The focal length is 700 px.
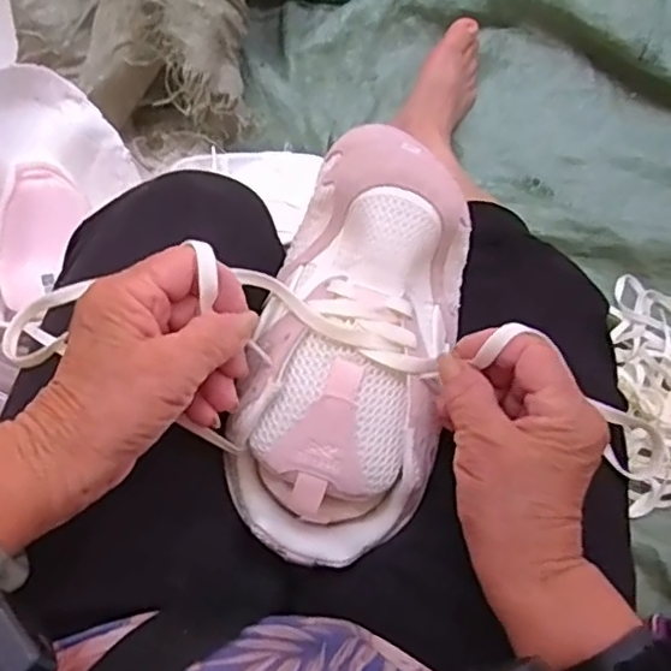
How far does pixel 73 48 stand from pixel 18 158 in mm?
286

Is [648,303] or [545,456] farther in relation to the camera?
[648,303]

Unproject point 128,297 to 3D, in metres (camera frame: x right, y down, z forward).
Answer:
(-0.087, -0.016, 0.295)

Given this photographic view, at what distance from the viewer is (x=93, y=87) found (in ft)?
2.296

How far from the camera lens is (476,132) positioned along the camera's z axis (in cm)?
78.7

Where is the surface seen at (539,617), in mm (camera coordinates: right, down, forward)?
(81, 112, 279)

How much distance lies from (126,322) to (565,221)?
0.557 m

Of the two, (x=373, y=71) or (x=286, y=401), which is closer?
(x=286, y=401)

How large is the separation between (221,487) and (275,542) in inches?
1.63

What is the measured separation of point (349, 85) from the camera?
793mm

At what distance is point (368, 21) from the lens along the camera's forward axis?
78.7 cm

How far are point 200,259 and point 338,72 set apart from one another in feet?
1.799

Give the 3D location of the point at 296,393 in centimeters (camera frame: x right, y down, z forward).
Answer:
(-1.9, 2.9, 34.7)

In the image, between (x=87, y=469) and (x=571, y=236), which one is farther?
(x=571, y=236)

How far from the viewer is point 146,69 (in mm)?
716

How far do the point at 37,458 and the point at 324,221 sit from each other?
19.3 centimetres

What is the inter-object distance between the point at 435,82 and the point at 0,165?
0.426 m

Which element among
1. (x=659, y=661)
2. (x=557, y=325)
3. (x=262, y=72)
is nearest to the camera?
(x=659, y=661)

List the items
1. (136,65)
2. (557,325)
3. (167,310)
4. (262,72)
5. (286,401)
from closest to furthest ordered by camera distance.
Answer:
1. (167,310)
2. (286,401)
3. (557,325)
4. (136,65)
5. (262,72)

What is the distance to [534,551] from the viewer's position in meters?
0.287

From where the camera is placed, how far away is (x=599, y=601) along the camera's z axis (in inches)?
10.96

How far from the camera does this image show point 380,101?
78.6 centimetres

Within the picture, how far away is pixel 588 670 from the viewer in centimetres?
26.3
